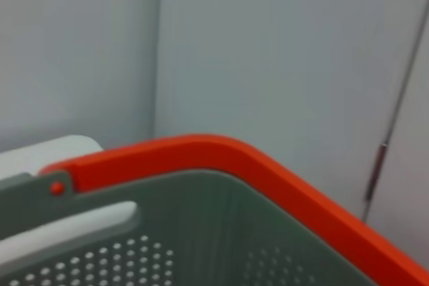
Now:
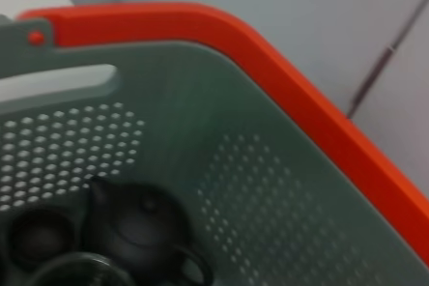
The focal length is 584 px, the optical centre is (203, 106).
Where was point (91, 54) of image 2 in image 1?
[110, 194]
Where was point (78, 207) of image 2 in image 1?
out of view
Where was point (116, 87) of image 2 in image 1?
[139, 221]
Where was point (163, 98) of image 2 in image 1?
[186, 224]
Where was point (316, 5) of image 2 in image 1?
[319, 115]
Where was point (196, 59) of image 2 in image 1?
[209, 183]
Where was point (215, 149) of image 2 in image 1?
[244, 267]
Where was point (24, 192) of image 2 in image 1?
out of view
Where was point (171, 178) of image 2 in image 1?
out of view
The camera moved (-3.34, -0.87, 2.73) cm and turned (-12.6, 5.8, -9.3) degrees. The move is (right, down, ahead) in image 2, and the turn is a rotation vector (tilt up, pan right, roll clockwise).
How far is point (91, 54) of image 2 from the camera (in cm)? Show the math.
Match in image 1: (110, 194)
Lens distortion: small
Corrected for the turn = (110, 194) rotated by (12.6, -5.8, 9.3) degrees = (46, 44)
Disparity in x = 46 - 91 = -45 px
Pixels from centre = 46 - 203 = -157 px
Depth = (focal length · move right - pixels from centre · move ahead) / disparity = (584 · (-3.34) - (-157) · 2.73) / (-45) = (-1950.56 - (-428.61)) / (-45) = -1521.95 / (-45) = 33.8 cm
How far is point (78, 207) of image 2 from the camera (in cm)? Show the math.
Match in image 1: out of view, so can't triangulate
Depth by eye ≈ 43.4 cm
